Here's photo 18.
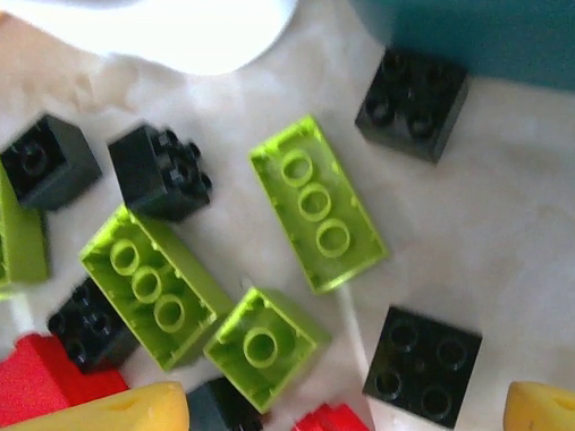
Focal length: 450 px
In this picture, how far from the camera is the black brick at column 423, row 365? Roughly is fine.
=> 14 cm
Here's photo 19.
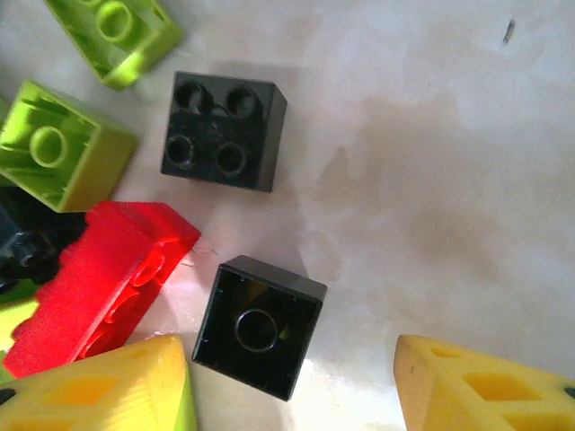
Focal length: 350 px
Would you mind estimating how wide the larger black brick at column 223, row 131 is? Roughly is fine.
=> 3 cm
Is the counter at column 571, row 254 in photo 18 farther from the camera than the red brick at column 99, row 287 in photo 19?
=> yes
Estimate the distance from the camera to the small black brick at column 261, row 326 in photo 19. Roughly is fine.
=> 11 cm
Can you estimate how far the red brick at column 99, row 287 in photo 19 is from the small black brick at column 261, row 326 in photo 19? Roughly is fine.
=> 5 cm
